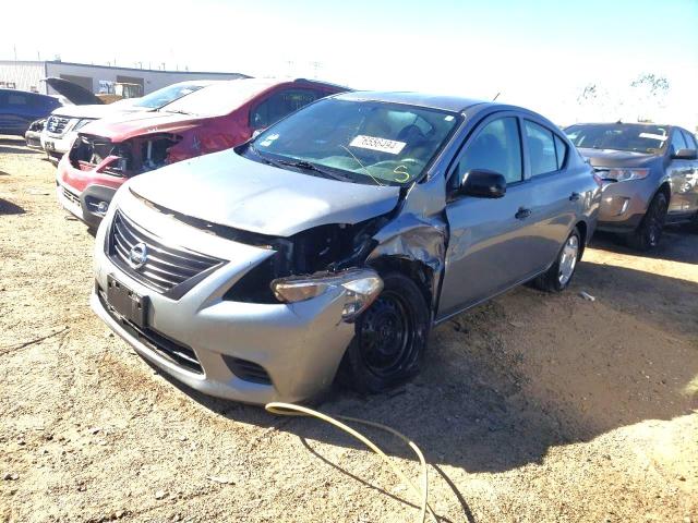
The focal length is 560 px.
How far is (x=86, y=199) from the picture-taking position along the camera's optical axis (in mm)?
4941

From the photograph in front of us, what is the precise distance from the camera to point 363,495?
2.50m

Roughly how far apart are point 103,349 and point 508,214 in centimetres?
288

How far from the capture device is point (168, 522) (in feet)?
7.25

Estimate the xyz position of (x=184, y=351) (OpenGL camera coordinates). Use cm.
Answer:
(-83, -46, -286)

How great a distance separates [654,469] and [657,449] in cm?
24

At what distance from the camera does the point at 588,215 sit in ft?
18.3

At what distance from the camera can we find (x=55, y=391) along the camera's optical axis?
297 centimetres

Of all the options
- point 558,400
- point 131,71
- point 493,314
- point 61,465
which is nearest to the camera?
point 61,465

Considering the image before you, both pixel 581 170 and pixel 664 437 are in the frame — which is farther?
pixel 581 170

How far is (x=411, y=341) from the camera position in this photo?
3.40 m

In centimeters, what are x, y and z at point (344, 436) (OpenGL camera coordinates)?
(-3, -90, -288)

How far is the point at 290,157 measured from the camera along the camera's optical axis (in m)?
3.86

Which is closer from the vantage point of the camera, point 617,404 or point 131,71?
point 617,404

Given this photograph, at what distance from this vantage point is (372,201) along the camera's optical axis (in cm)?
311

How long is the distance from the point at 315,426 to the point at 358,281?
795mm

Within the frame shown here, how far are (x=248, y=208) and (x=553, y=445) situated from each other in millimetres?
2080

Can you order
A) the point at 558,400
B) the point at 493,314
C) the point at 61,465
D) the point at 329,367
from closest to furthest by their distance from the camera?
the point at 61,465 → the point at 329,367 → the point at 558,400 → the point at 493,314

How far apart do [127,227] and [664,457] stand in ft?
10.8

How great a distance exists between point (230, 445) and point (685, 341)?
4.10m

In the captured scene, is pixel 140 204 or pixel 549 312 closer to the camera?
pixel 140 204

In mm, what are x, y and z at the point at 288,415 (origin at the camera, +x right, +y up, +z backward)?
(-317, -809, -2949)

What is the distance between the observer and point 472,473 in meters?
2.74
